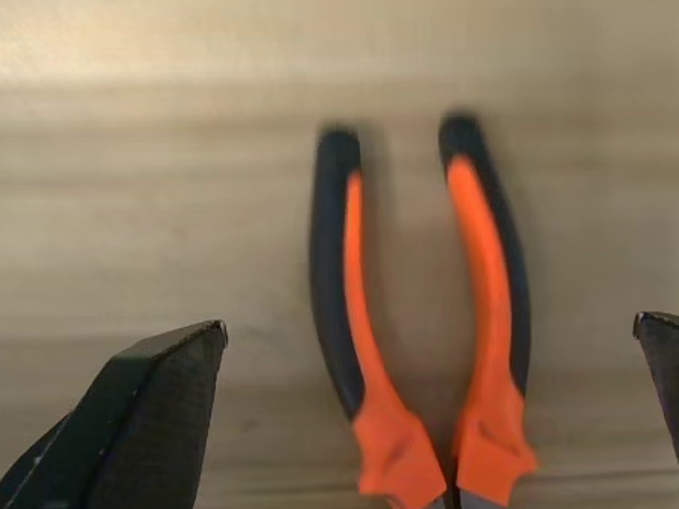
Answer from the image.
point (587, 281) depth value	15.4 cm
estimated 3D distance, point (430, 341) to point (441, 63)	7.6 cm
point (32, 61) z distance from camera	16.5 cm
